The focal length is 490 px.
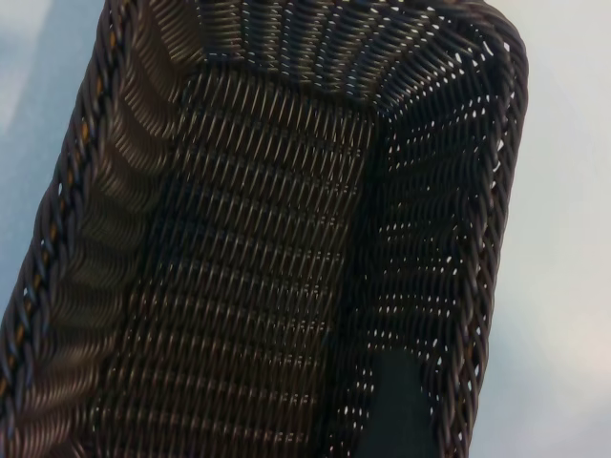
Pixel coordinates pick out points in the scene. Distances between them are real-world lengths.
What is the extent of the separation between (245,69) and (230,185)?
0.244 ft

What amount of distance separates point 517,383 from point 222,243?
9.44 inches

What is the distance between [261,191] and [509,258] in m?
0.197

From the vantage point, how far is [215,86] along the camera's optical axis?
307mm

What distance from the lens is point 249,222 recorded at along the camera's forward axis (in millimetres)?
307

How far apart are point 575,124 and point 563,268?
4.55 inches

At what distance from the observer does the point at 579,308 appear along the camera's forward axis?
0.387 m

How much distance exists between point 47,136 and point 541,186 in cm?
35.7

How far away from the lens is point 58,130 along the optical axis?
0.326 metres

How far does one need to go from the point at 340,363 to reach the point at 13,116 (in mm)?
261

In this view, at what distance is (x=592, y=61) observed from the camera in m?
0.409

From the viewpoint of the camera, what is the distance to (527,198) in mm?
381

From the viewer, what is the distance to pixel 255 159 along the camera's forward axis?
31.0cm

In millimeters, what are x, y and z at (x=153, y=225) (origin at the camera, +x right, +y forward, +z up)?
(-94, 293, -5)

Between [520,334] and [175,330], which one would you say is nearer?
[175,330]

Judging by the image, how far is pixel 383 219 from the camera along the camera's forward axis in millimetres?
306

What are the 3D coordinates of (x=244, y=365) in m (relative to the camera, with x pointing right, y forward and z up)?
(-0.040, 0.297, -0.090)

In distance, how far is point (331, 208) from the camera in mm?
319

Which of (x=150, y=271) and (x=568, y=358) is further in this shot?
(x=568, y=358)

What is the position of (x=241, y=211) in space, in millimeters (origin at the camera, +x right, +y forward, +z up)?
(-44, 306, 3)
